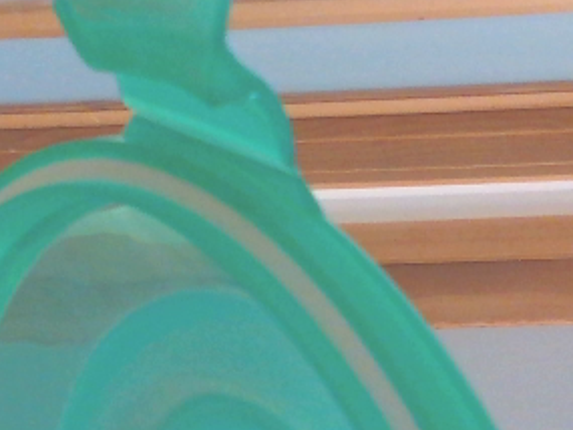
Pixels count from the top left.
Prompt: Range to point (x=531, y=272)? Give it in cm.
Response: 189.7 cm

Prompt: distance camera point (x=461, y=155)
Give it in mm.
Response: 1762 mm

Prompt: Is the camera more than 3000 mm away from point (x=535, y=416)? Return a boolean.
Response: false

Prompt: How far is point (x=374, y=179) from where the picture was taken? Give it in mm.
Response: 1768 mm

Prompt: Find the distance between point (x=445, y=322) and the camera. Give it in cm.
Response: 188.1 cm

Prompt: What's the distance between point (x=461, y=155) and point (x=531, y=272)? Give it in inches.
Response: 10.0 in

